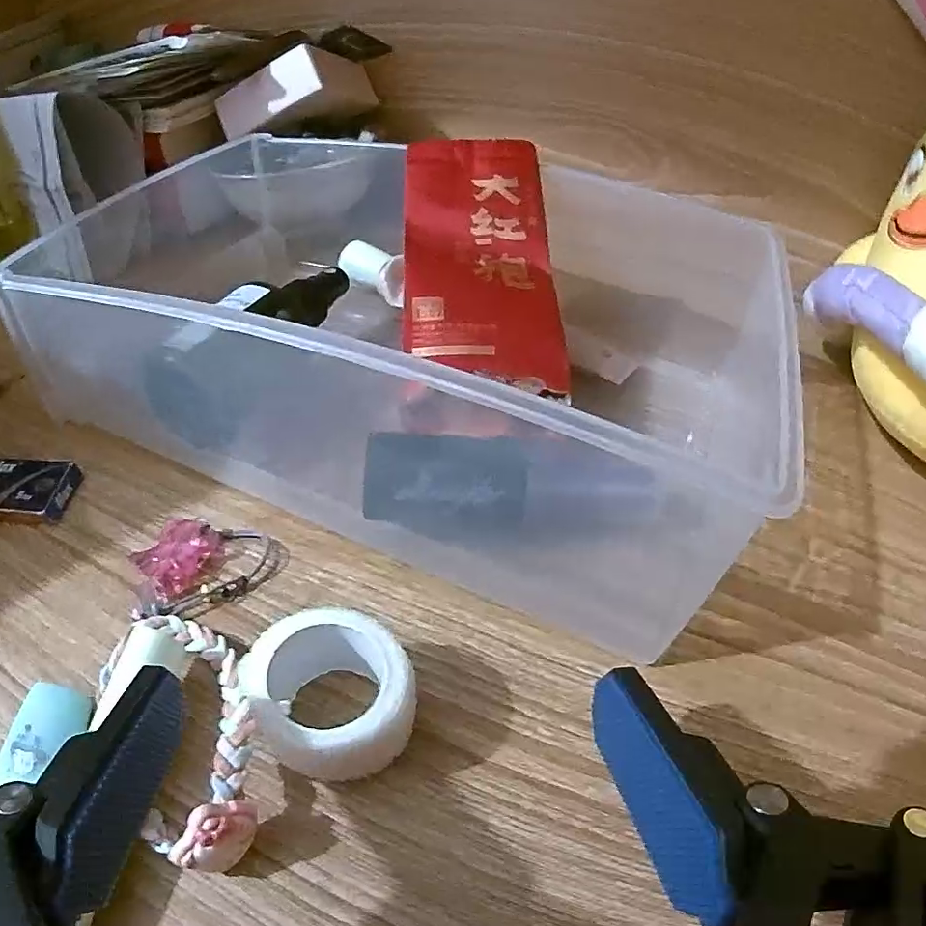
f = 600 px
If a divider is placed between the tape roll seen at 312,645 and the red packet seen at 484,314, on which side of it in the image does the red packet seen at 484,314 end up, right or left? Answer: right
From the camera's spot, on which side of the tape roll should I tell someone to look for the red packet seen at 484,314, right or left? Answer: right
